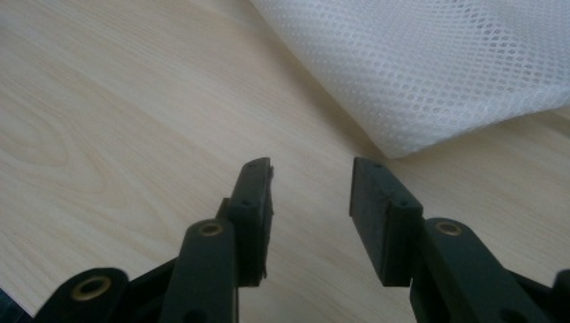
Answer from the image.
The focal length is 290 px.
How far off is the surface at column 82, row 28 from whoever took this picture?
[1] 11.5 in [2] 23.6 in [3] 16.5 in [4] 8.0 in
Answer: [4]
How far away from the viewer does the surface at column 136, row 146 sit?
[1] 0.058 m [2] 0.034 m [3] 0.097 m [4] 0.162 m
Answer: [4]
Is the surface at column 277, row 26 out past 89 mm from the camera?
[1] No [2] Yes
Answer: [2]
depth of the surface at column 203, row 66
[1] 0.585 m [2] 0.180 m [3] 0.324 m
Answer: [2]
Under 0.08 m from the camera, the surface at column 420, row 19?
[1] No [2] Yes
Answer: [1]
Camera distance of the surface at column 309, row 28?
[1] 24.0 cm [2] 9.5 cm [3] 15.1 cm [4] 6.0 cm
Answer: [3]
